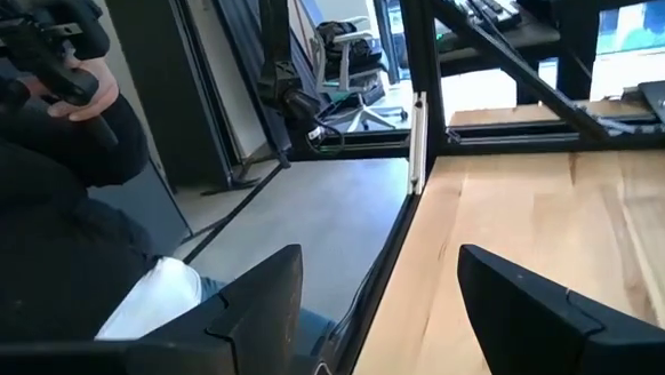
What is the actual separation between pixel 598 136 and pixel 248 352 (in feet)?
1.848

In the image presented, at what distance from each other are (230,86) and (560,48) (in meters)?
2.384

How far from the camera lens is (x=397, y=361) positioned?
0.303m

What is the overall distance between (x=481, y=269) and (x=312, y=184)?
2419mm

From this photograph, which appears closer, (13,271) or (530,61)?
(13,271)

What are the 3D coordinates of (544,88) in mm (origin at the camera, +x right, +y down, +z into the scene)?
(281, -131, 474)

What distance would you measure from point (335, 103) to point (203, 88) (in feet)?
3.462

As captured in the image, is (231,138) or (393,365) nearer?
(393,365)

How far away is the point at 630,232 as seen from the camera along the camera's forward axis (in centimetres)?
35.3

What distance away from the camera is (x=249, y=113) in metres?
2.975

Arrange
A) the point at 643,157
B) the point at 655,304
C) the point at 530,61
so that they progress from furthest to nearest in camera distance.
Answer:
the point at 530,61
the point at 643,157
the point at 655,304

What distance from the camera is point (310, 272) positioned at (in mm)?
1718

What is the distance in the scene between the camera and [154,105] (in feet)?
8.805

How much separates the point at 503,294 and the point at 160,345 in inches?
2.67

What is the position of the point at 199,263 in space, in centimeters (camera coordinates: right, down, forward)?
(-71.4, 41.0, 201.7)

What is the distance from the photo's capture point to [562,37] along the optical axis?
0.801 meters

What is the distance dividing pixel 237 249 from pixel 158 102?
4.354 feet

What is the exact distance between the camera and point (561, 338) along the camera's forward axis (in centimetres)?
6.0

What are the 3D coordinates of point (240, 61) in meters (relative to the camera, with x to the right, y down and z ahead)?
(-0.637, -0.879, 2.620)

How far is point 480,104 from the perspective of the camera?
70.4 centimetres

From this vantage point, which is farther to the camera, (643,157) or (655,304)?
(643,157)

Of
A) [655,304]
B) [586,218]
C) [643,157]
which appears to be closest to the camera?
[655,304]

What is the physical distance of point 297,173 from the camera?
270.4cm
